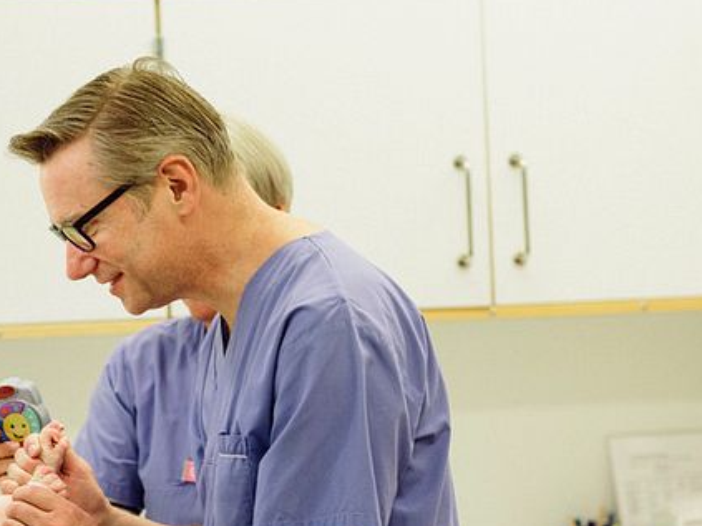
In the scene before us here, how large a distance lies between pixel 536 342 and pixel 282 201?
1.48 metres

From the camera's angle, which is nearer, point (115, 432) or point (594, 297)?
point (115, 432)

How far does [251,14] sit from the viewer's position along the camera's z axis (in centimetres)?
290

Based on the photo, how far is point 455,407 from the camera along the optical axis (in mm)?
3357

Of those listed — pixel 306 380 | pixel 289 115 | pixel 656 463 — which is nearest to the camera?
pixel 306 380

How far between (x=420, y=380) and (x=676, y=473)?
6.53 ft

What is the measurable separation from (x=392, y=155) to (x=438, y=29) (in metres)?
0.26

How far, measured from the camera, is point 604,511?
341cm

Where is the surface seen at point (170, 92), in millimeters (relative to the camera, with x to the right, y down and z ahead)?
(-183, -173, 1560)

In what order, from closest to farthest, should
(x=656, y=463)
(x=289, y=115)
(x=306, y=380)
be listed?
1. (x=306, y=380)
2. (x=289, y=115)
3. (x=656, y=463)

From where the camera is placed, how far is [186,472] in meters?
2.00

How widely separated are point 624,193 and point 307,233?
5.14 ft

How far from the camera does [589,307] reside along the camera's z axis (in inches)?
121

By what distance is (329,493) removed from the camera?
147cm

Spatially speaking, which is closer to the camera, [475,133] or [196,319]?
[196,319]

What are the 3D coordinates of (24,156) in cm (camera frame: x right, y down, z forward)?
(-34, -11, 161)

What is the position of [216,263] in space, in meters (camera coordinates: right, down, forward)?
(-0.14, 0.00, 1.61)

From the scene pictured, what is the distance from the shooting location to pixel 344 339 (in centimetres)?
148

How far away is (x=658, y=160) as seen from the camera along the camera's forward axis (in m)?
3.12

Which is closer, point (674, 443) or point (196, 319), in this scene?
point (196, 319)

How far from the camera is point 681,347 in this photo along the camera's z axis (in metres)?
3.49

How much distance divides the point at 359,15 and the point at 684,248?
2.63 ft

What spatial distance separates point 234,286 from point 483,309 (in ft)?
4.65
